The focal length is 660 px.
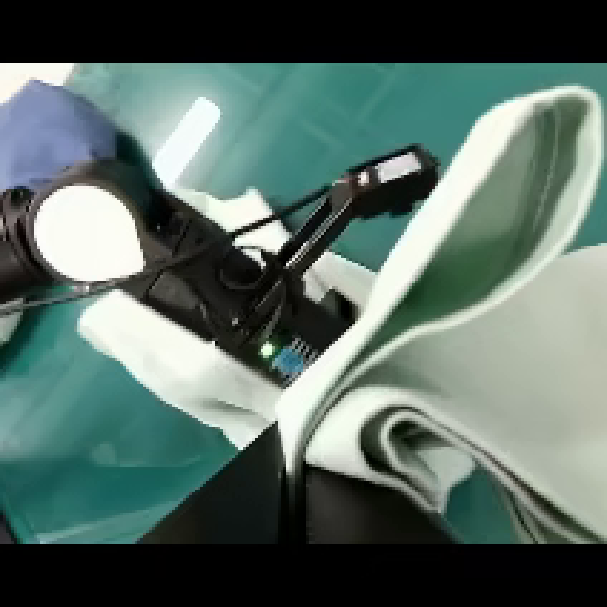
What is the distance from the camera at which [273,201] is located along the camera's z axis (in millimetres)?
568

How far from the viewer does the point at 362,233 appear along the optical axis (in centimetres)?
52.6

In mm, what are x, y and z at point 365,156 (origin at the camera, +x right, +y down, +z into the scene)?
(49, -118, 540)

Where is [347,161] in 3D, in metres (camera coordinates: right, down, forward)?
(0.036, -0.115, 0.545)

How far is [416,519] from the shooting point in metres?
0.113

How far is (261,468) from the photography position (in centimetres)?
13.2

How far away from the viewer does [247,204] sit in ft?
1.837

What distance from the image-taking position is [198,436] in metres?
0.560

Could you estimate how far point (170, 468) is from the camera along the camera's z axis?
0.567m

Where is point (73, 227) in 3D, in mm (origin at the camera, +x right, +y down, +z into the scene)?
(-134, -44, 377)

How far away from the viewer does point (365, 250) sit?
20.53 inches

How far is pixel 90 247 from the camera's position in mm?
379
